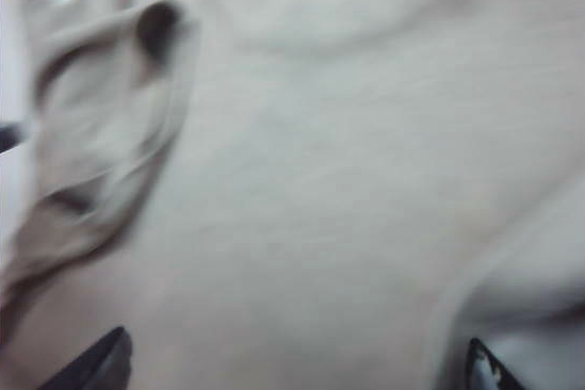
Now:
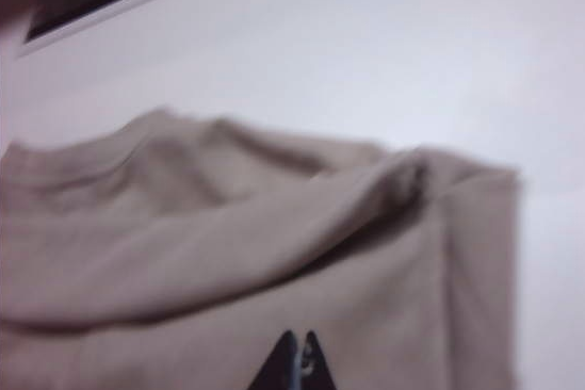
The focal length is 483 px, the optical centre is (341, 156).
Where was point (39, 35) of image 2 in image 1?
out of view
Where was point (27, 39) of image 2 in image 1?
out of view
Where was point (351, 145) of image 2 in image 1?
out of view
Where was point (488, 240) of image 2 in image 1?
out of view
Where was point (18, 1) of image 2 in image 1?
out of view
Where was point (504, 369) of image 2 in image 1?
out of view
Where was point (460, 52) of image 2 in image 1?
out of view
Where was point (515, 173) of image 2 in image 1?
out of view
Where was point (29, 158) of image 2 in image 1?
out of view
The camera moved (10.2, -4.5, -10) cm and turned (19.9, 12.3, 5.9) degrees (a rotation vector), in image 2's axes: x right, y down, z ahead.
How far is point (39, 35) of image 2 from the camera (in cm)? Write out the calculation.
Same point in image 1: out of view, so can't triangulate
Depth ≈ 47.6 cm
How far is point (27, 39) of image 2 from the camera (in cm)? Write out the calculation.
Same point in image 1: out of view, so can't triangulate
Depth ≈ 48.5 cm
